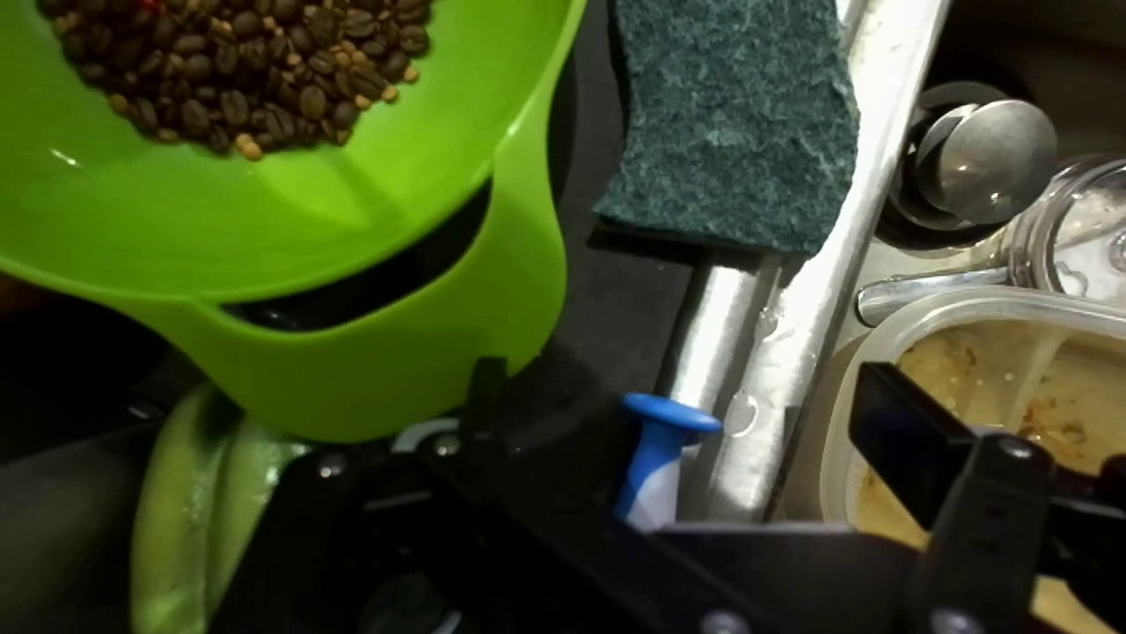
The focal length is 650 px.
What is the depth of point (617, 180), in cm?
19.3
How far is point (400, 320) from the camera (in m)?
0.14
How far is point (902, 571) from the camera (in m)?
0.09
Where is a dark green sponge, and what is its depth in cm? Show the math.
Location: (741, 137)
Edges: (629, 108), (856, 131)
Size in the image = √((856 - 629)² + (131 - 108)²) = 228 px
Actual size ≈ 6.4 cm
Distance from the camera = focal length × actual size / size in the image = 650 × 6.4 / 228 = 18.2 cm
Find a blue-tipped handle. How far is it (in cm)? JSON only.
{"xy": [670, 419], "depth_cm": 18.1}
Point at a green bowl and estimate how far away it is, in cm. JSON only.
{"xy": [189, 210], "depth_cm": 19.1}
